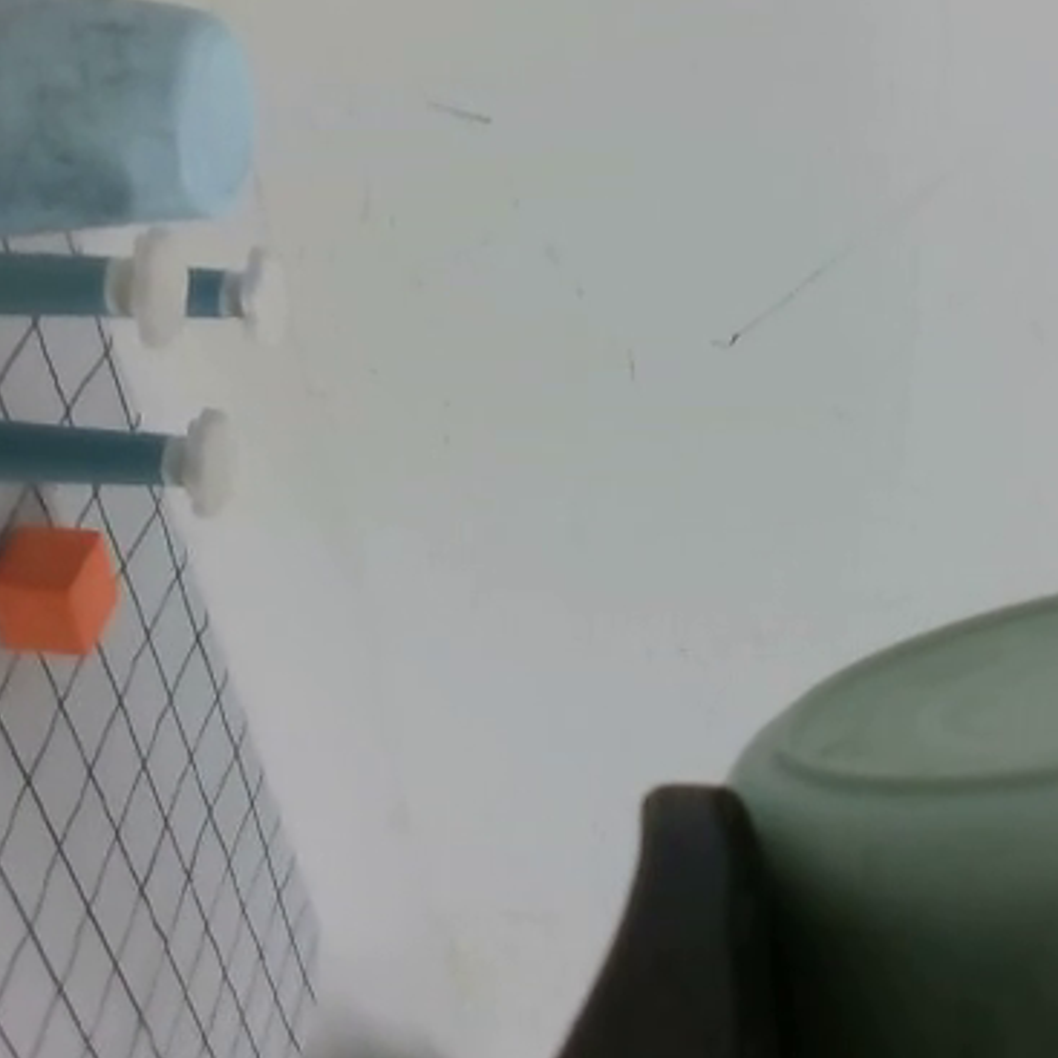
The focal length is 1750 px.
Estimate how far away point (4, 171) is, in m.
0.507
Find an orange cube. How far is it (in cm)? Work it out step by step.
Pixel: (47, 583)
Endpoints: (46, 653), (54, 530)
Span in pixels = sqrt((54 - 46)^2 + (653 - 530)^2) = 123 px
Real span ≈ 4.9 cm
Depth = focal length * real span / span in pixels = 1750 * 4.9 / 123 = 69.7 cm
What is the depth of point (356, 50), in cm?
65.8
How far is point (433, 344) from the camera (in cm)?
74.6
